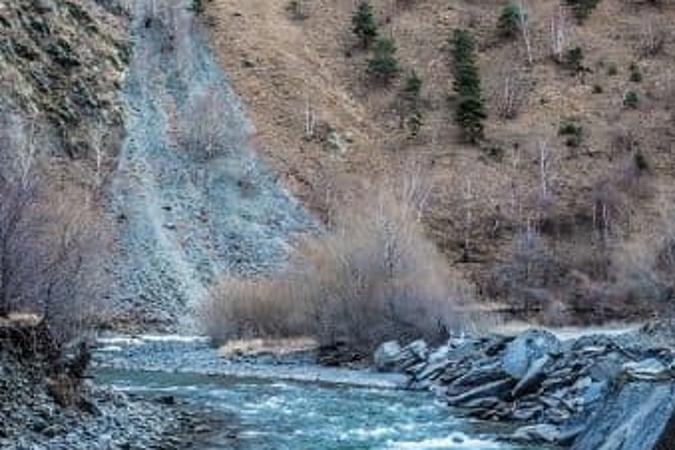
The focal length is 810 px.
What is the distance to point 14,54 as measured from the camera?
56.2m

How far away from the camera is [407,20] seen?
257 feet

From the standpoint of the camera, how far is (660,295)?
147 ft

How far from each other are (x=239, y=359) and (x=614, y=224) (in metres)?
31.4

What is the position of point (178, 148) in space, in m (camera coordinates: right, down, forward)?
(-12.55, -5.80, 63.69)

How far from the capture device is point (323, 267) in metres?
41.3

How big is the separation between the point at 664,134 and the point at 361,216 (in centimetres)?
3386

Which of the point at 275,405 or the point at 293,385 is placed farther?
the point at 293,385

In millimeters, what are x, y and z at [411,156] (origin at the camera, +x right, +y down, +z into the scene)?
(5770, -5282, 67527)

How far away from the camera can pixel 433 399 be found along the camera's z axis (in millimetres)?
28569

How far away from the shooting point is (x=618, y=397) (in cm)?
1117

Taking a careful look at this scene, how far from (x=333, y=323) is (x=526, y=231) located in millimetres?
24007

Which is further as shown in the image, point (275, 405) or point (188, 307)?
point (188, 307)

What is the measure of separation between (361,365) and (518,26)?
46840mm

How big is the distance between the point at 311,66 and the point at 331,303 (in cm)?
3740

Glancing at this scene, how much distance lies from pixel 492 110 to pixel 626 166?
12232 millimetres

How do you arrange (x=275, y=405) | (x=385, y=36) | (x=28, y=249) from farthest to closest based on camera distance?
(x=385, y=36), (x=275, y=405), (x=28, y=249)

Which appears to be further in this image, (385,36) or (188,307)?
(385,36)

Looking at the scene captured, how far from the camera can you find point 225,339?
4450 cm

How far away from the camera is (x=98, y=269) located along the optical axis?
92.4 ft

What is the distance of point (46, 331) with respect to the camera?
19849 mm

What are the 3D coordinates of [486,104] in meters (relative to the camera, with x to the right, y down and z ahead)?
(12.24, -9.72, 70.82)

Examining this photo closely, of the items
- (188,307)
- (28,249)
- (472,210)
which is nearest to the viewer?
(28,249)
